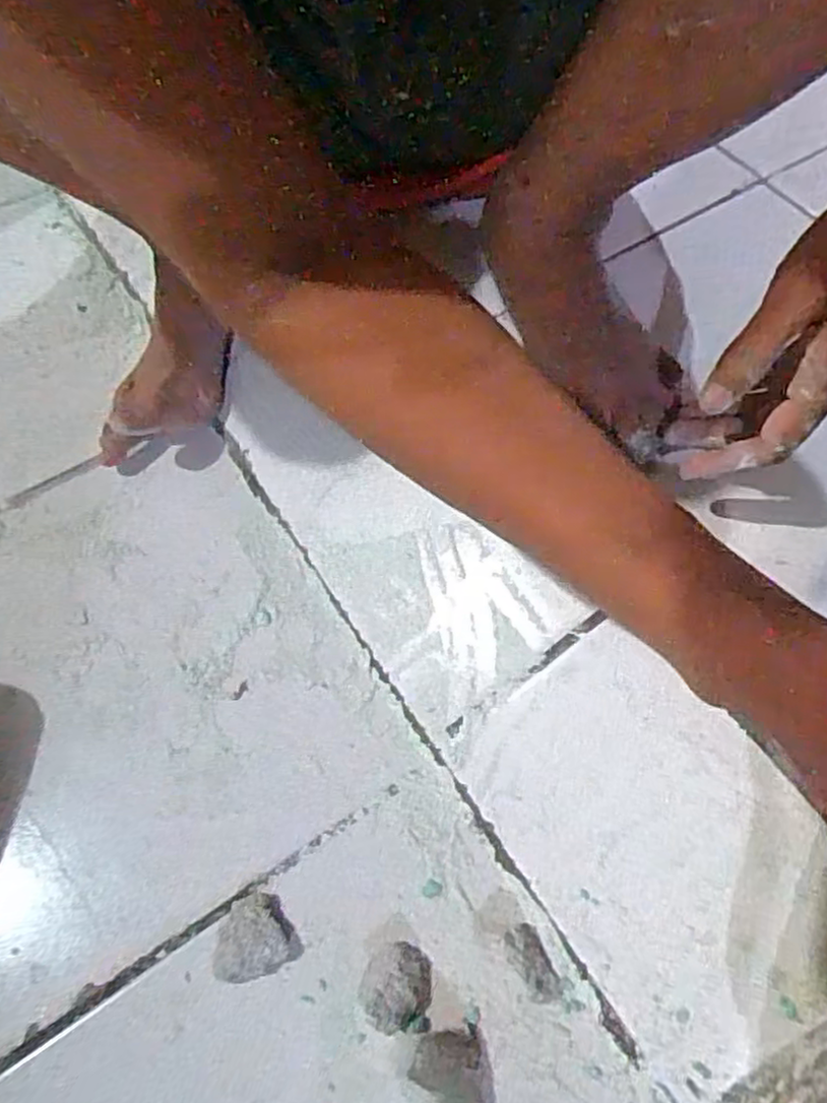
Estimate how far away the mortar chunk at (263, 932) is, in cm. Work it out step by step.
Endpoints: (258, 891), (258, 979)
Actual size ~ 4.2 cm
Size in pixels = 979 - 891 = 88 px
Focal length ~ 700 px
Distance = focal length * actual size / size in pixels = 700 * 4.2 / 88 = 33.4 cm
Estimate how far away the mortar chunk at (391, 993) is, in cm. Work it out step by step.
Endpoints: (395, 941), (395, 1033)
Actual size ~ 4.3 cm
Size in pixels = 1033 - 941 = 92 px
Distance = focal length * actual size / size in pixels = 700 * 4.3 / 92 = 32.7 cm
